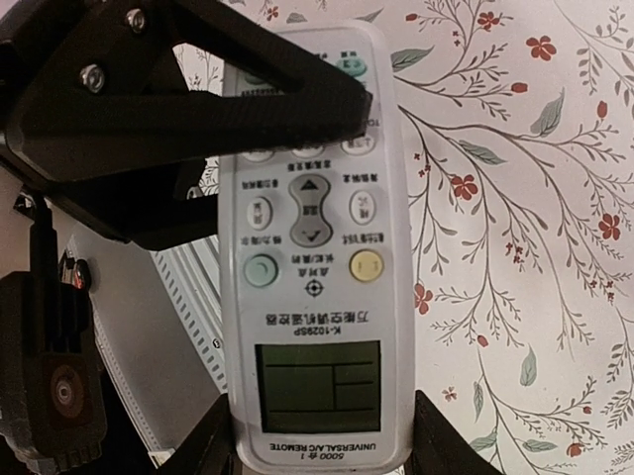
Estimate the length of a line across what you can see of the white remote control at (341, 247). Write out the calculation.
True size ≈ 4.6 cm
Endpoints: (220, 252), (409, 245)
Apparent size = √((409 - 220)² + (252 - 245)²) = 189 px
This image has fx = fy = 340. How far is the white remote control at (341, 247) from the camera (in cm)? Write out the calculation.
Depth = focal length × true size / apparent size = 340 × 4.6 / 189 = 8.3 cm
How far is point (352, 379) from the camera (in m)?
0.078
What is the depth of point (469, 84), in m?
0.169
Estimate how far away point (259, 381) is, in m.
0.079
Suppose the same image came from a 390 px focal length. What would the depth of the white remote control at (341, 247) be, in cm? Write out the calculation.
Depth = focal length × true size / apparent size = 390 × 4.6 / 189 = 9.5 cm
